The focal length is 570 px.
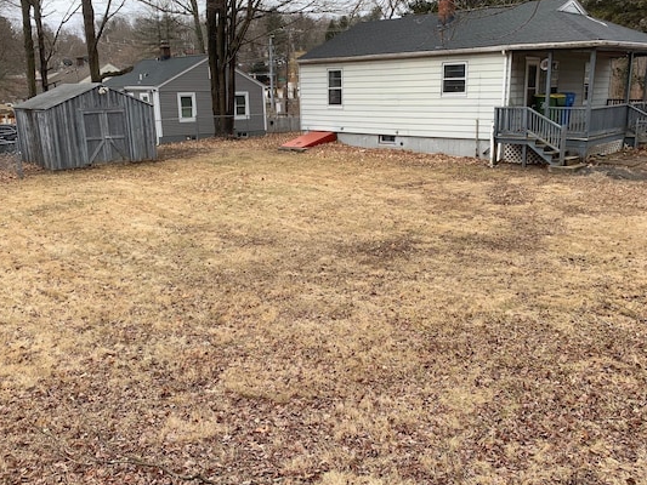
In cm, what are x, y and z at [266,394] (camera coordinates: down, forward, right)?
(112, 420, -42)

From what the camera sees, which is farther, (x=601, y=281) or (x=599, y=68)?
(x=599, y=68)

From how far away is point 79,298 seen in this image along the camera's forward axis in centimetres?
612

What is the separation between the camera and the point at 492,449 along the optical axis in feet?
11.5

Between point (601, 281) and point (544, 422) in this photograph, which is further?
point (601, 281)

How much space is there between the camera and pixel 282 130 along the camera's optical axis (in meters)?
28.8

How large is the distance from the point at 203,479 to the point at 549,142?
12918 mm

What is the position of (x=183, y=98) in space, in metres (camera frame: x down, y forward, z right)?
(-6.58, 25.99, -6.37)

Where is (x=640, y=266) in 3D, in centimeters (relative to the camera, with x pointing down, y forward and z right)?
(28, 676, 382)

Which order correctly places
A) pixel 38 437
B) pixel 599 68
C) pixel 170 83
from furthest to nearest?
pixel 170 83 > pixel 599 68 > pixel 38 437

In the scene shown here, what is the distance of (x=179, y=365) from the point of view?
183 inches

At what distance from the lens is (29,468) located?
343cm

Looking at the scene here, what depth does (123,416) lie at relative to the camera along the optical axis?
3.96 meters

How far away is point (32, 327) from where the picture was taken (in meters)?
5.40

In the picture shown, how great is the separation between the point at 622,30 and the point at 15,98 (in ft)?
170

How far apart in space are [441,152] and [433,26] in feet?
13.5

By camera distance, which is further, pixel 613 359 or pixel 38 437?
pixel 613 359

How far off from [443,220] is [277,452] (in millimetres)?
6424

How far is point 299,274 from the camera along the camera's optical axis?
6.75 metres

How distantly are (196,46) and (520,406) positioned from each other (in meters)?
50.5

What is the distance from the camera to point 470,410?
3.91 meters

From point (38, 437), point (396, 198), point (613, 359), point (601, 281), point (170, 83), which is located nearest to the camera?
point (38, 437)

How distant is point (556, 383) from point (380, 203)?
679 cm
